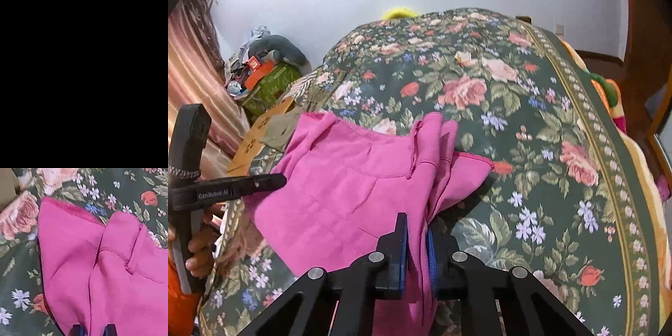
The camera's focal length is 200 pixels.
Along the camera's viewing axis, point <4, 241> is 183 mm out.
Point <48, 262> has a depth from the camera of 145 mm.
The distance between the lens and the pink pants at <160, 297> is 141 mm.
